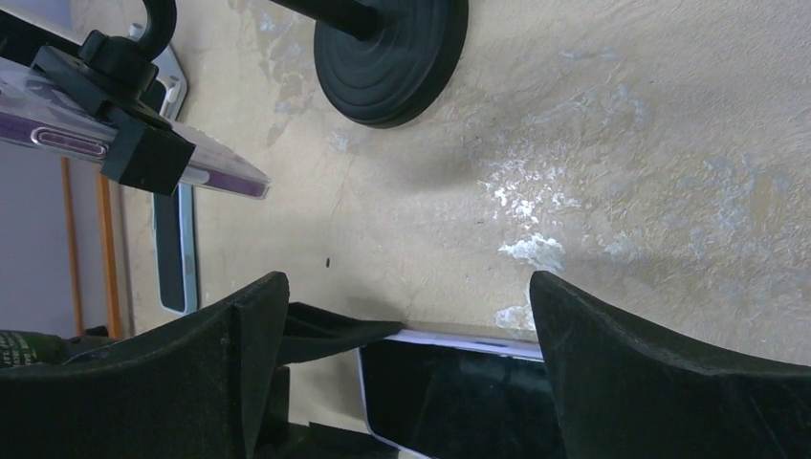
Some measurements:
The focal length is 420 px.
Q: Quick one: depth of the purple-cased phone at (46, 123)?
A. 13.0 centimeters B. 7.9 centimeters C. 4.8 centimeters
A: A. 13.0 centimeters
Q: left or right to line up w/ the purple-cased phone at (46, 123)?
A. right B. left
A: B. left
